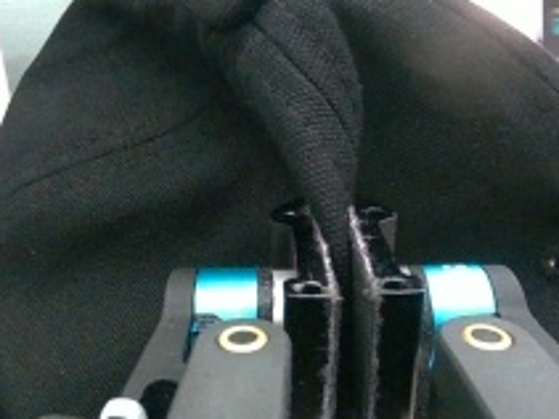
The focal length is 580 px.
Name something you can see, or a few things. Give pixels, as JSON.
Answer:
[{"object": "cap", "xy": [263, 147]}]

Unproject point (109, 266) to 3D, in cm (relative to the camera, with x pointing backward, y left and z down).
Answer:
(-12.0, 3.6, 1.2)

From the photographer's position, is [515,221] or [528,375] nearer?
[528,375]

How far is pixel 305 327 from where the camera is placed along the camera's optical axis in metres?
0.08

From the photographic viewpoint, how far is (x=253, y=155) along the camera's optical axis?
11.7 cm

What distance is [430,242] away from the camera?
0.13 meters

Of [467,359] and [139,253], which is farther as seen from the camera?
[139,253]

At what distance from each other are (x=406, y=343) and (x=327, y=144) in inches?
1.37

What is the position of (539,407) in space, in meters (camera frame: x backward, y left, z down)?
(-0.060, -0.027, 0.021)

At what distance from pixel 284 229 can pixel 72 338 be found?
0.176 feet

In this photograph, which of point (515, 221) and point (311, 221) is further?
point (515, 221)

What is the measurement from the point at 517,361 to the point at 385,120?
0.06 meters

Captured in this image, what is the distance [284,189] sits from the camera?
0.390 feet

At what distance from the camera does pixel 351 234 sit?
0.316 ft

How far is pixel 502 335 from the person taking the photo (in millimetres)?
73

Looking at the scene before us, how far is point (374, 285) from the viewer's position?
83 millimetres

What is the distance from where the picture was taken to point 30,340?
120mm

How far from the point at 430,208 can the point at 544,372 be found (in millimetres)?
65
